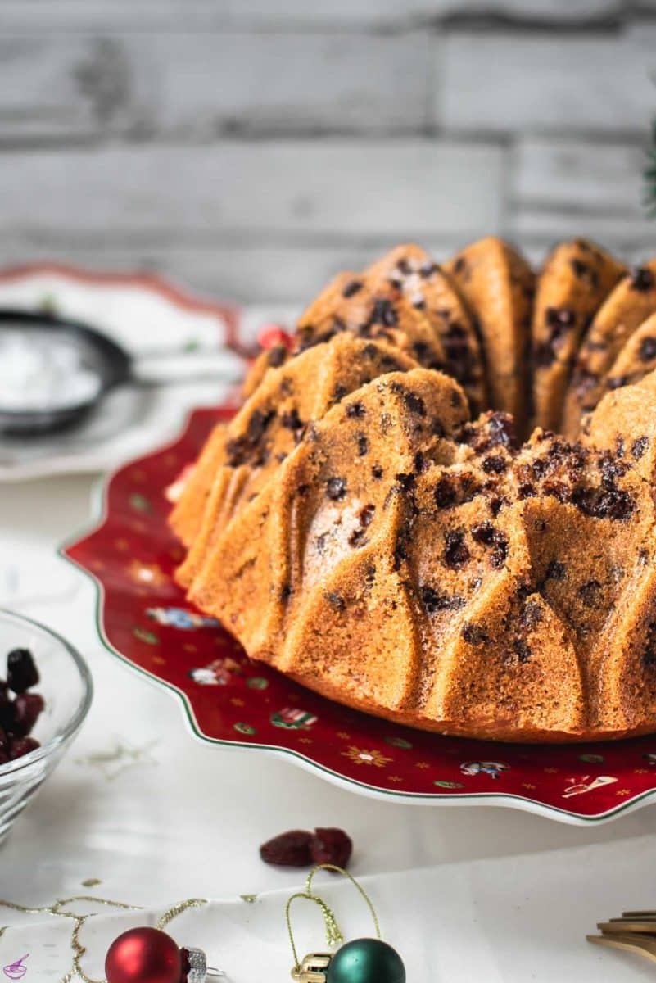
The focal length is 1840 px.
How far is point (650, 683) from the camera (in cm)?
52.9
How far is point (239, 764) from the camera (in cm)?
56.7
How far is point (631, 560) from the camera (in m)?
0.532
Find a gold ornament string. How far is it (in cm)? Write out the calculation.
Position in the image: (326, 911)
Edge pixels: (290, 940), (358, 883)
Size in the image = √((358 − 290)² + (940 − 883)²) = 89 px
Physical size ≈ 2.4 cm
Distance = focal length × physical size / size in the image = 1840 × 2.4 / 89 = 49.6 cm
